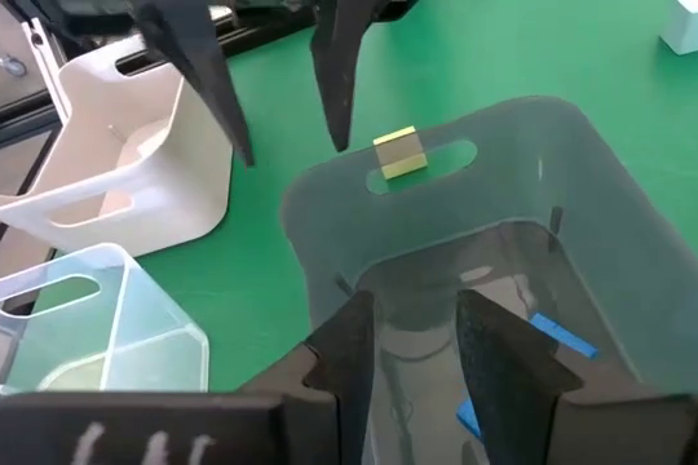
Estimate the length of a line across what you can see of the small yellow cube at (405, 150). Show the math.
True size ~ 2.1 cm
Opposite edges: (379, 160), (421, 145)
Size in the image = sqrt((421 - 379)**2 + (160 - 145)**2) = 45 px
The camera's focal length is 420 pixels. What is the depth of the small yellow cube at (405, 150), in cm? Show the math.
Distance from the camera = focal length * true size / size in the image = 420 * 2.1 / 45 = 19.6 cm
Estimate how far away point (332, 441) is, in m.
0.056
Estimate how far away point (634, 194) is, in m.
0.144
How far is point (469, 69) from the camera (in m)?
0.334
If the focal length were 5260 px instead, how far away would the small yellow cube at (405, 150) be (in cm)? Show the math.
Distance from the camera = focal length * true size / size in the image = 5260 * 2.1 / 45 = 245.5 cm
